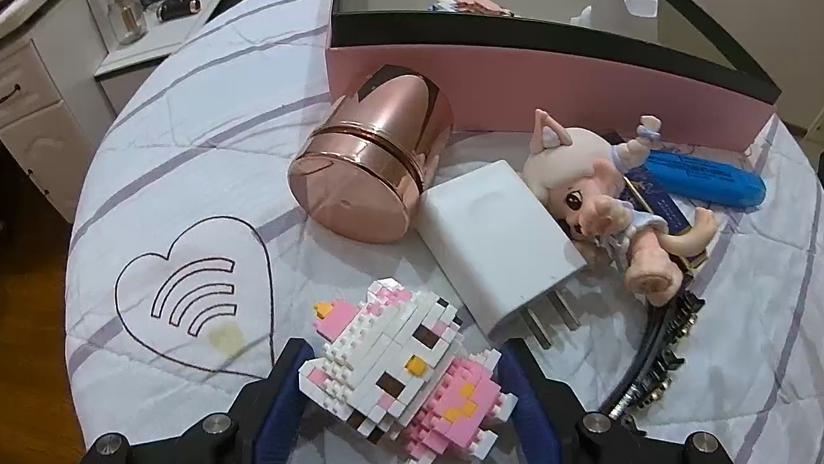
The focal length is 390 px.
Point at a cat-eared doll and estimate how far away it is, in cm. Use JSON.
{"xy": [597, 209], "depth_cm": 11.2}
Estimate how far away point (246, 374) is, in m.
0.114
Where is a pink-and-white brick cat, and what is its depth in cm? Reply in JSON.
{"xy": [406, 368], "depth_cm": 9.5}
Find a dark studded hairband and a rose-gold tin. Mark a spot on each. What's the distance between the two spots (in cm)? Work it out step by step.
Dark studded hairband: at (660, 349), depth: about 11.4 cm
Rose-gold tin: at (374, 158), depth: about 11.5 cm
Offset in the image plane: about 11.8 cm
Depth offset = 11.5 - 11.4 = 0.1 cm
Distance = sqrt(offset in the image plane^2 + depth offset^2) = sqrt(11.8^2 + 0.1^2) = 11.8 cm
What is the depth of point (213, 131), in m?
0.169
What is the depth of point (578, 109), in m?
0.171
